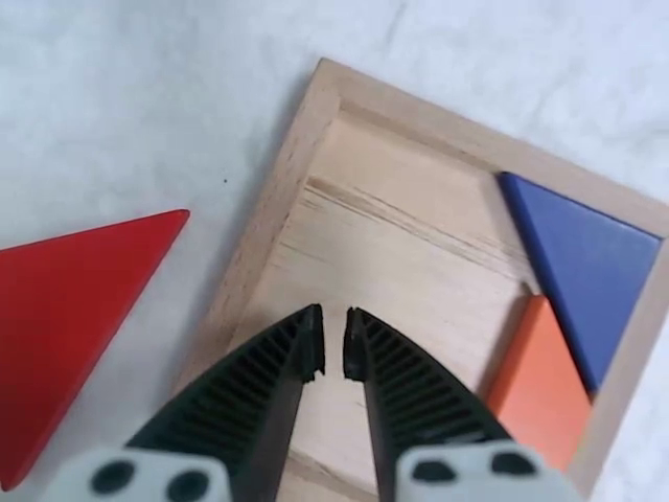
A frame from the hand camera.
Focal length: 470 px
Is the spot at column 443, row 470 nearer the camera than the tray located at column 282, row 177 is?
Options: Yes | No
Yes
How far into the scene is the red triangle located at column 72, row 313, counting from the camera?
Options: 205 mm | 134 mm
134 mm
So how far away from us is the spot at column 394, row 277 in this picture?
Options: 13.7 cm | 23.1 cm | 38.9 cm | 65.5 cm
13.7 cm
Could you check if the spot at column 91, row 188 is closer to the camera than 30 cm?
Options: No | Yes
Yes
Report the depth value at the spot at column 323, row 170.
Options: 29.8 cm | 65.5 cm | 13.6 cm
13.6 cm
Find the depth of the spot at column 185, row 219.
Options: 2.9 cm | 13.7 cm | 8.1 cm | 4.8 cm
13.7 cm
